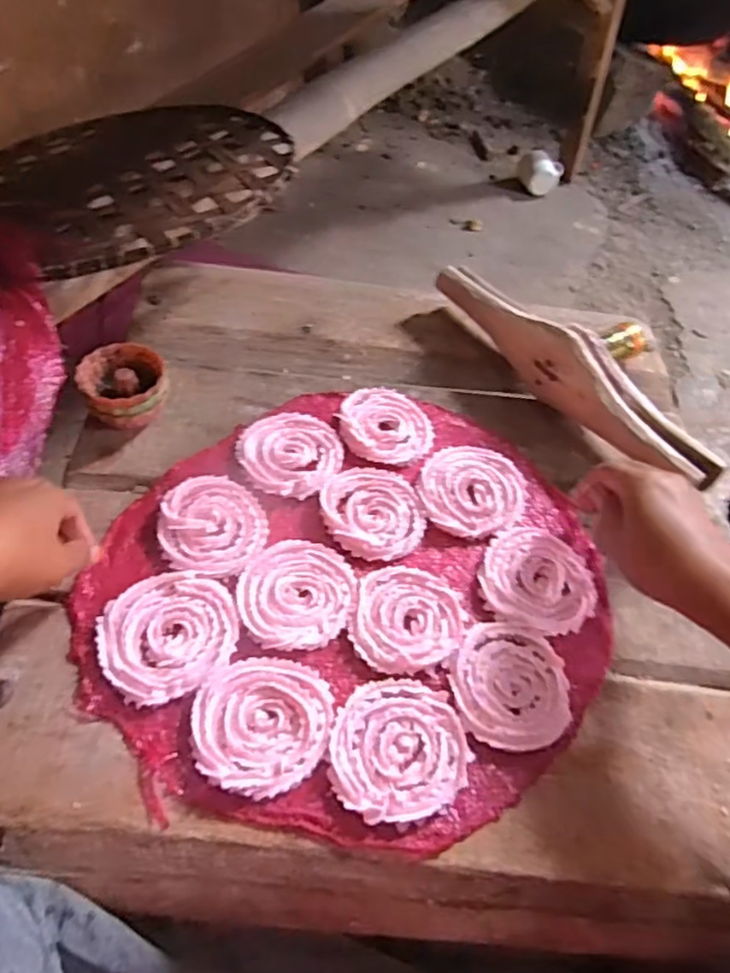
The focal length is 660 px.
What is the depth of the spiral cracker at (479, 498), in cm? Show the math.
Edge pixels: (417, 492), (528, 492)
Actual size ~ 8.6 cm
Apparent size = 528 - 417 = 111 px
Depth = focal length * actual size / apparent size = 660 * 8.6 / 111 = 51.1 cm
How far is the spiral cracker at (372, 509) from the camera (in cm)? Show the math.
Edge pixels: (320, 514), (423, 515)
Actual size ~ 7.6 cm
Apparent size = sqrt((423 - 320)**2 + (515 - 514)**2) = 103 px
Depth = focal length * actual size / apparent size = 660 * 7.6 / 103 = 48.7 cm
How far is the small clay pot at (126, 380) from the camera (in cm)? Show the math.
Edge pixels: (74, 382), (168, 382)
Actual size ~ 7.4 cm
Apparent size = 168 - 74 = 94 px
Depth = focal length * actual size / apparent size = 660 * 7.4 / 94 = 52.0 cm
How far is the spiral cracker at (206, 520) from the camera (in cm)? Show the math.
Edge pixels: (156, 526), (268, 526)
Actual size ~ 7.9 cm
Apparent size = 268 - 156 = 112 px
Depth = focal length * actual size / apparent size = 660 * 7.9 / 112 = 46.6 cm
